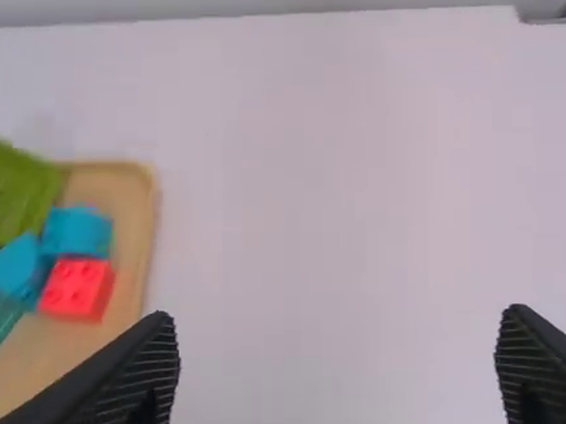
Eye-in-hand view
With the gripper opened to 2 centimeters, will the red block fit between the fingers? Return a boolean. false
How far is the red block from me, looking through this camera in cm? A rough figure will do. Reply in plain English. Maybe 29 centimeters.
